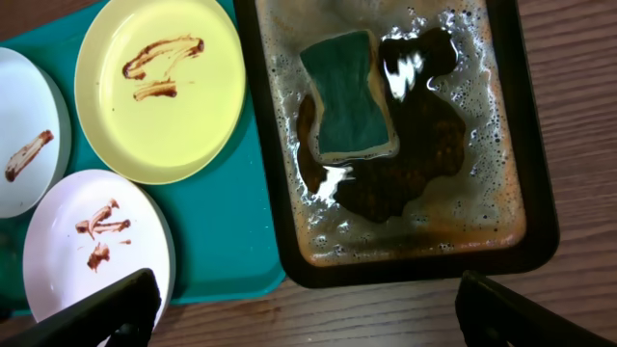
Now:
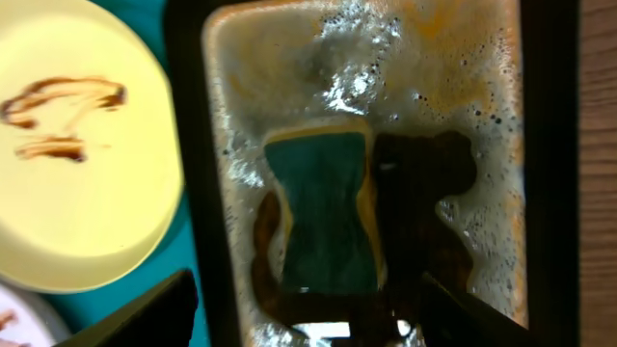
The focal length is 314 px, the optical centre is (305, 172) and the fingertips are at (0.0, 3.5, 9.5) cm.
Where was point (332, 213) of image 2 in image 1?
[351, 92]
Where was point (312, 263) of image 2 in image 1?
[339, 130]
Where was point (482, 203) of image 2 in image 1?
[466, 78]
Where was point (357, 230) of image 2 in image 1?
[369, 102]
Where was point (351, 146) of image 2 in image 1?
[359, 40]
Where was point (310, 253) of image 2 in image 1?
[337, 120]
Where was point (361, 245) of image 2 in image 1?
[373, 112]
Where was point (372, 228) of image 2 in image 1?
[382, 105]
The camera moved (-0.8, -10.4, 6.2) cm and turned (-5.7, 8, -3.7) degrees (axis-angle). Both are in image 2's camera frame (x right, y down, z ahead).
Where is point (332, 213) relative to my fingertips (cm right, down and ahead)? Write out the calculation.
Match in image 1: (351, 92)
Lens distortion: small
Without the rotation = (351, 92) rotated by (5.7, -8, 3.7) degrees = (314, 61)
Disparity in y = 61 - 213 = -152 px
Pixels from centre = 61 - 172 = -111 px
Depth = (focal length · move down - pixels from centre · move ahead) / disparity = (314 · (-10.4) - (-111) · 6.2) / (-152) = (-3265.6 - (-688.2)) / (-152) = -2577.4 / (-152) = 17.0 cm
Right of the camera = (x - centre x) · depth / focal length = (332 - 305) · 17.0 / 314 = 1.5 cm
Down from the camera = (y - centre y) · depth / focal length = (213 - 172) · 17.0 / 314 = 2.2 cm
Offset = (right, down, depth) - fingertips = (1.5, 2.2, 17.0) - (0.0, 3.5, 9.5) = (1.5, -1.3, 7.5) cm
If I closed now, would that point be between the fingertips? no
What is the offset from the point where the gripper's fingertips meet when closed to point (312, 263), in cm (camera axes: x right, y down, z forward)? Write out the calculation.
Match in image 1: (339, 130)
Lens distortion: small
Without the rotation = (339, 130) rotated by (5.7, -8, 3.7) degrees = (299, 99)
Disparity in y = 99 - 263 = -164 px
Pixels from centre = 99 - 172 = -73 px
Depth = (focal length · move down - pixels from centre · move ahead) / disparity = (314 · (-10.4) - (-73) · 6.2) / (-164) = (-3265.6 - (-452.6)) / (-164) = -2813 / (-164) = 17.2 cm
Right of the camera = (x - centre x) · depth / focal length = (312 - 305) · 17.2 / 314 = 0.4 cm
Down from the camera = (y - centre y) · depth / focal length = (263 - 172) · 17.2 / 314 = 5.0 cm
Offset = (right, down, depth) - fingertips = (0.4, 5.0, 17.2) - (0.0, 3.5, 9.5) = (0.4, 1.5, 7.7) cm
If I closed now, would that point be between the fingertips? no
